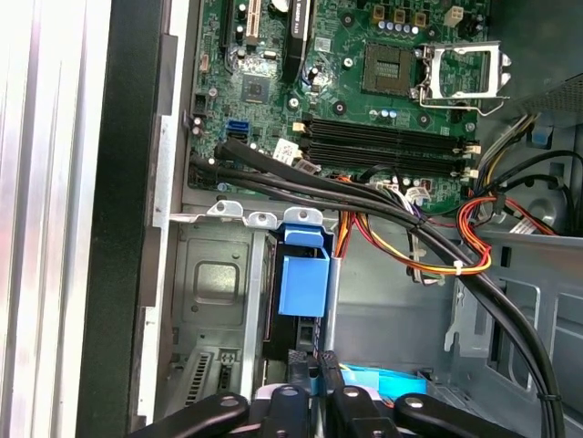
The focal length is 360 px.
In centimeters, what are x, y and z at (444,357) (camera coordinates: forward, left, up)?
(33.6, -14.3, -12.6)

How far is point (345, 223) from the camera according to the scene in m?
0.250

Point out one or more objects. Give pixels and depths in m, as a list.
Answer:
- motherboard (364, 101): 0.305 m

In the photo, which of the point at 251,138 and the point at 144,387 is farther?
the point at 251,138

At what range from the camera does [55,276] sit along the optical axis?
0.973 feet

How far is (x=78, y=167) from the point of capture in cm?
29.7

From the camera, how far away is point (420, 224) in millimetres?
249

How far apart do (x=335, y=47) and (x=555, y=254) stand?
0.225 m

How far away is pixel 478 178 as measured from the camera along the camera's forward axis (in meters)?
0.311

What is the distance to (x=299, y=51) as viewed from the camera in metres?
0.232

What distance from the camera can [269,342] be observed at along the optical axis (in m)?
0.164

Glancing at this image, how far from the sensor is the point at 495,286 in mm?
228

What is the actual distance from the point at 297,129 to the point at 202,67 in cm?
9.3

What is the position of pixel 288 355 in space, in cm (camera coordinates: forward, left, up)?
(16.4, 0.2, -6.0)

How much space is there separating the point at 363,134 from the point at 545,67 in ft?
0.446

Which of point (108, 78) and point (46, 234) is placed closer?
point (108, 78)

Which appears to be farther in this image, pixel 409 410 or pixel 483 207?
pixel 483 207

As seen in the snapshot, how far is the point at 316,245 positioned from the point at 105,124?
0.315 feet
